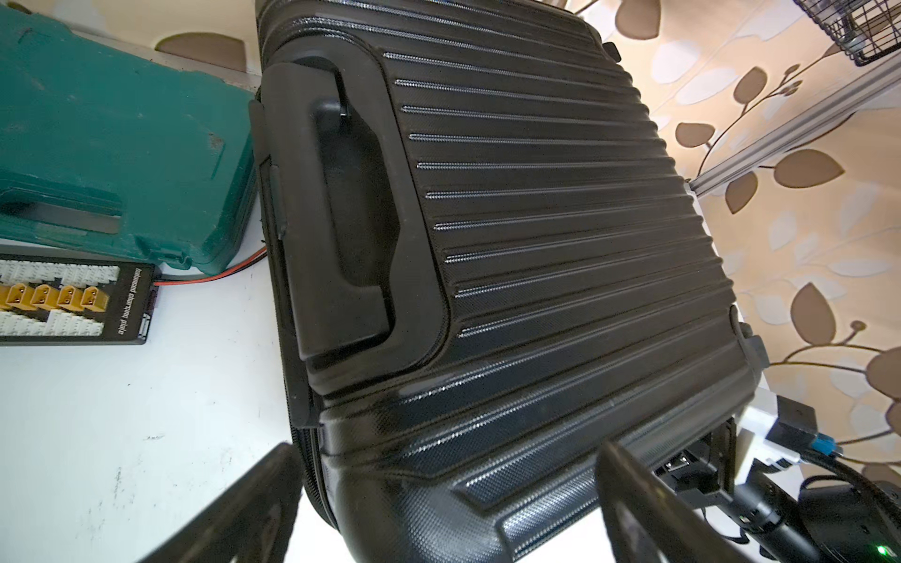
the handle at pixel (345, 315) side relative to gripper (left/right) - left
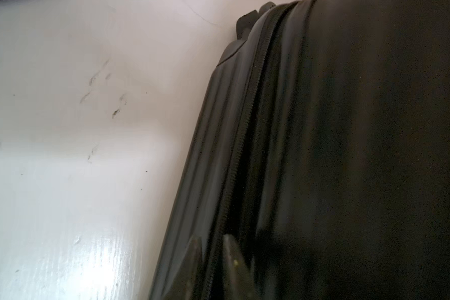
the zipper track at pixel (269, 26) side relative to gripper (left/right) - right
